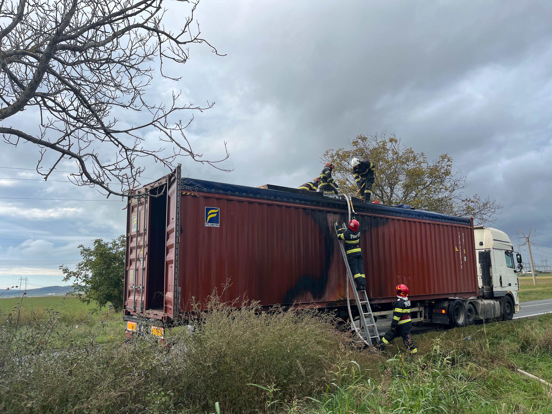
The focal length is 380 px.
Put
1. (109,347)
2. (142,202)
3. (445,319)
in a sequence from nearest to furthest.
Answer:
(109,347) → (142,202) → (445,319)

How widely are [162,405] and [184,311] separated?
2.29m

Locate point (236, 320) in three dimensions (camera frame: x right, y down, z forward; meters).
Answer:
(-0.44, 1.27, 4.22)

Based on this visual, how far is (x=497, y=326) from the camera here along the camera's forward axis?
8891mm

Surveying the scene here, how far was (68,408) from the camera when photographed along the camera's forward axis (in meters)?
3.02

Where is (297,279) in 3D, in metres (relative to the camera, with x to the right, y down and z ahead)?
(0.40, 1.34, 6.95)

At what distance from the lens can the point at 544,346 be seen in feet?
22.3

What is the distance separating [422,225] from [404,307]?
11.7ft

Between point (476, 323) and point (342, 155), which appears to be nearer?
point (476, 323)

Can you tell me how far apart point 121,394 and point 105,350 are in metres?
0.51

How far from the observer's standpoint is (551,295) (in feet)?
82.7

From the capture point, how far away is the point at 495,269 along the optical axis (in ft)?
39.7

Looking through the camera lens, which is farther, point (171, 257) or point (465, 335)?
point (465, 335)

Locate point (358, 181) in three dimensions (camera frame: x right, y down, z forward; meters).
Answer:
(2.05, -0.64, 9.34)

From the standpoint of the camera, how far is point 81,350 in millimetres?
3631

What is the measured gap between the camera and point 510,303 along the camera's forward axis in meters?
12.6

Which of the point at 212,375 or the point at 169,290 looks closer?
the point at 212,375

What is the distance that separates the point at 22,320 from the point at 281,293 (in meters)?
6.06

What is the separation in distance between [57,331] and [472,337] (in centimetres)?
741

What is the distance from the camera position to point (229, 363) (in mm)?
3857

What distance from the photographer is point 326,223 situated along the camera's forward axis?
7.60 metres

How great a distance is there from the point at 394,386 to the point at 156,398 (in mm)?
2435

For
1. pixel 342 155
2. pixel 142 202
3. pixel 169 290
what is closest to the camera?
pixel 169 290
